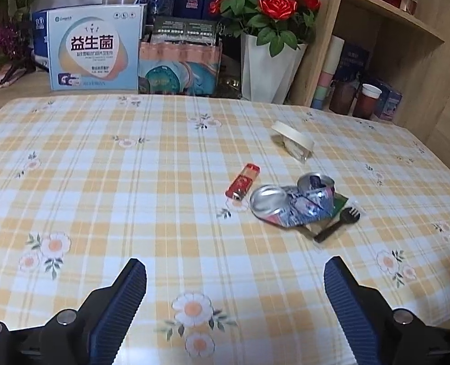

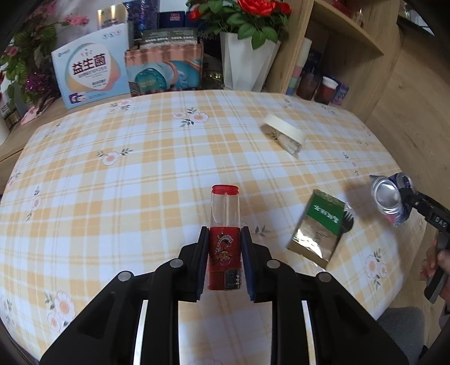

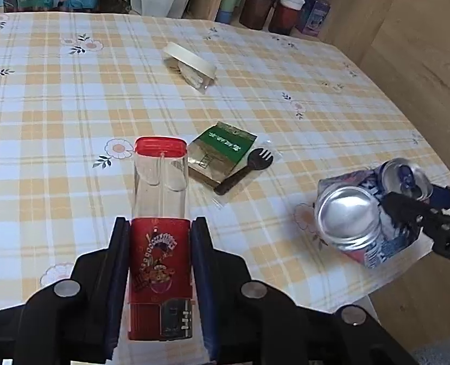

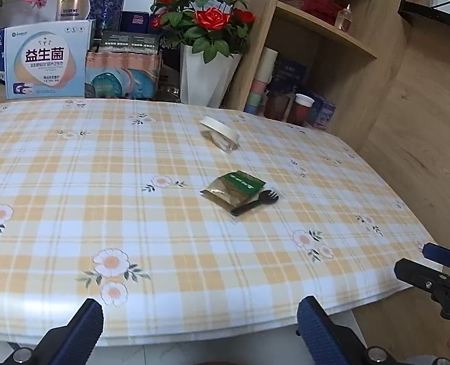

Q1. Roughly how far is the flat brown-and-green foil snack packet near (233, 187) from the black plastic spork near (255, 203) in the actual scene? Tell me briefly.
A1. approx 45 mm

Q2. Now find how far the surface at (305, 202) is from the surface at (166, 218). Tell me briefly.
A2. That's roughly 253 mm.

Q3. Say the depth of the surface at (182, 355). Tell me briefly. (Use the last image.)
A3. 616 mm from the camera.

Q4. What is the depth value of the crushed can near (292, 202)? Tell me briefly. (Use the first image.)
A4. Looks like 369 mm.

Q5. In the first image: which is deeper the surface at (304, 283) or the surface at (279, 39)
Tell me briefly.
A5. the surface at (279, 39)

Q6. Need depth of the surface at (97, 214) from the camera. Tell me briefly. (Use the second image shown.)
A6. About 173 mm.

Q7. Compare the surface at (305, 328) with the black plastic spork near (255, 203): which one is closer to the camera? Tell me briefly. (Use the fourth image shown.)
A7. Going with the surface at (305, 328).

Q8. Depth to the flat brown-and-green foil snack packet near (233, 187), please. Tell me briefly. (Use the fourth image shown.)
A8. That's 401 mm.

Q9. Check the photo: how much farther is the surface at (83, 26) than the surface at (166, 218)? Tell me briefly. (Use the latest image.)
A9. Close to 236 mm.

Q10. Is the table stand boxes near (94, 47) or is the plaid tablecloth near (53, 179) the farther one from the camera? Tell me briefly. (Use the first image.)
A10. The table stand boxes sits farther back.

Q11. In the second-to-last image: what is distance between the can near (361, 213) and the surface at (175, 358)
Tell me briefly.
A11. About 184 mm.

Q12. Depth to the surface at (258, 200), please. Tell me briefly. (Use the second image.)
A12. Maybe 219 mm.

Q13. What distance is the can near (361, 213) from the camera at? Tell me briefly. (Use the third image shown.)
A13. Roughly 239 mm.

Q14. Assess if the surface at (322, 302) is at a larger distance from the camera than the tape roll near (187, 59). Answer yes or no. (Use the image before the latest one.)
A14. No.

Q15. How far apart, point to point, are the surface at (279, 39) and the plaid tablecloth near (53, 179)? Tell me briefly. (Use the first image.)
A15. That's roughly 511 mm.

